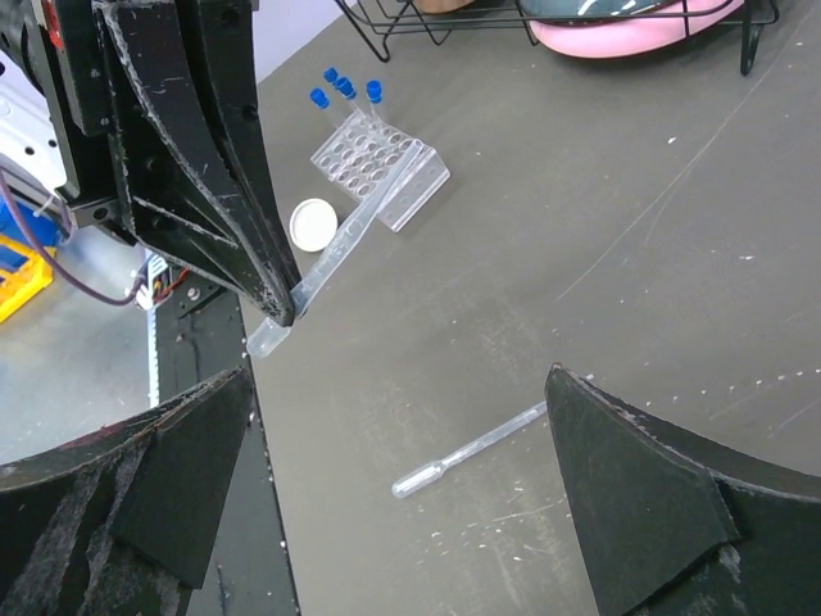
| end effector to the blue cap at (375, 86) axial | 35.5cm. |
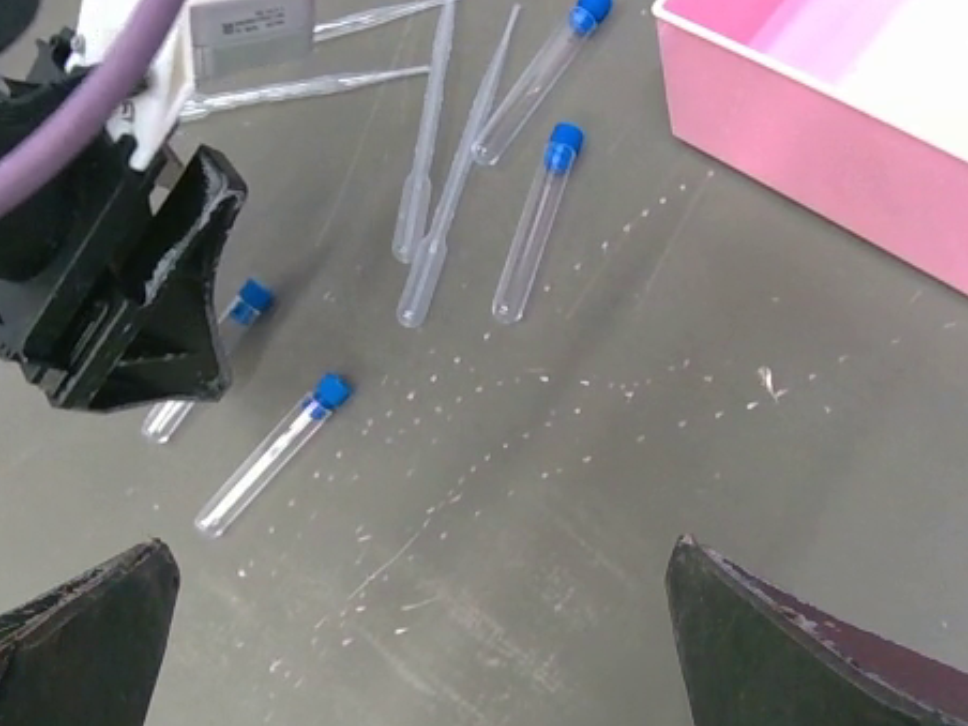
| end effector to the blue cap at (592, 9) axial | 28.4cm. |
